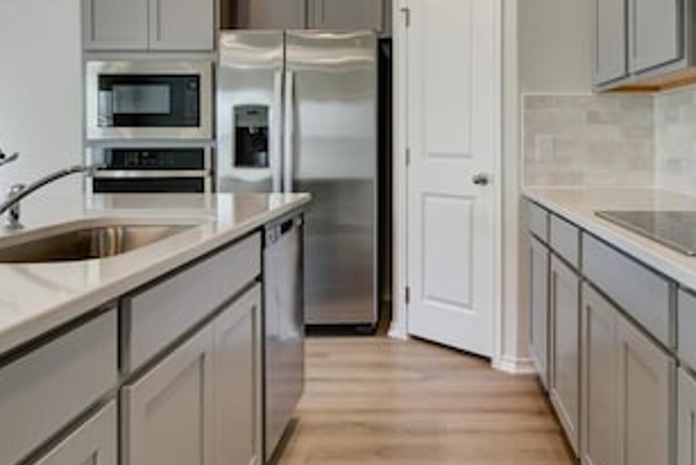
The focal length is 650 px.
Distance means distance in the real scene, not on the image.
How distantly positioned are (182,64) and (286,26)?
0.76 metres

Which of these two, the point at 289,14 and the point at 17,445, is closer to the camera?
the point at 17,445

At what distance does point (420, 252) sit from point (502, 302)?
60 centimetres

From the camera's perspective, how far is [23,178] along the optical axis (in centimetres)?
501

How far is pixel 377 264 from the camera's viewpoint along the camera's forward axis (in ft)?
13.1

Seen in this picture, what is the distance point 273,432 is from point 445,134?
1815 mm

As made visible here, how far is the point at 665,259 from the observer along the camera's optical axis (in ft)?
3.78

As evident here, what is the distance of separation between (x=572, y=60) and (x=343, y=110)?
1.42m

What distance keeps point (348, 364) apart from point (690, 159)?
191 cm

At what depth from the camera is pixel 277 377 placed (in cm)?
226

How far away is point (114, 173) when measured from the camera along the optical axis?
4.25 meters

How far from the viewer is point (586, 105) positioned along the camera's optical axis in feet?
9.77

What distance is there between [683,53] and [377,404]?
1858 mm

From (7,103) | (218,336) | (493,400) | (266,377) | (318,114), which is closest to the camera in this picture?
(218,336)

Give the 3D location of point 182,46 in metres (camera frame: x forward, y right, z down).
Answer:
(4.16, -1.03, -1.20)

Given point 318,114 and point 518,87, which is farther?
point 318,114

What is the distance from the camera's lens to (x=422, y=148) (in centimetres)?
354

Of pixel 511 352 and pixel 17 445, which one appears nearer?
pixel 17 445

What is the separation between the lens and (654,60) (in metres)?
2.03

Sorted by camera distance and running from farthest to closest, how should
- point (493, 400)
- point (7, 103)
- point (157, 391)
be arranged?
point (7, 103) → point (493, 400) → point (157, 391)

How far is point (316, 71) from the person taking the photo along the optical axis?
3.85 m

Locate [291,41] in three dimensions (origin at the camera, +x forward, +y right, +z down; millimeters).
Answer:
(3858, -329, -1159)

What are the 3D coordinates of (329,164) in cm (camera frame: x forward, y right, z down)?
(393, -9, -43)
